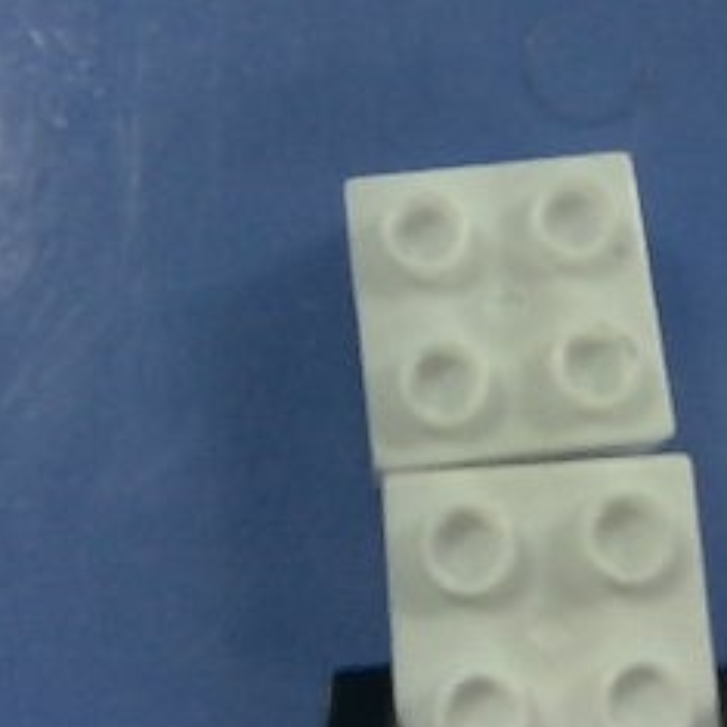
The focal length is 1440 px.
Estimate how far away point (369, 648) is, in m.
0.163
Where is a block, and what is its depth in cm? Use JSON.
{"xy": [552, 651], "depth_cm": 14.3}
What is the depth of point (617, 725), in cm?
14.0
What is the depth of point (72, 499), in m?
0.165
